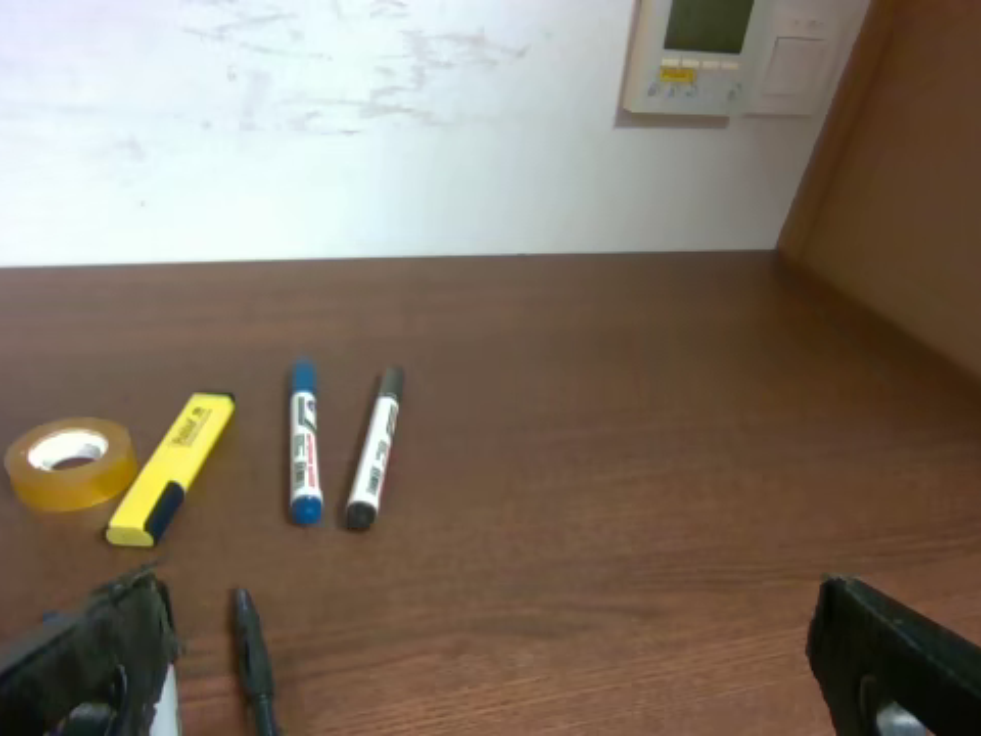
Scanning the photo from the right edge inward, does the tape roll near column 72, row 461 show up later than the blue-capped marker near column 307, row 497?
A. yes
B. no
A
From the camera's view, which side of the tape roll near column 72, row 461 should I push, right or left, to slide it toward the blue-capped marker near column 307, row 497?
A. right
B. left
B
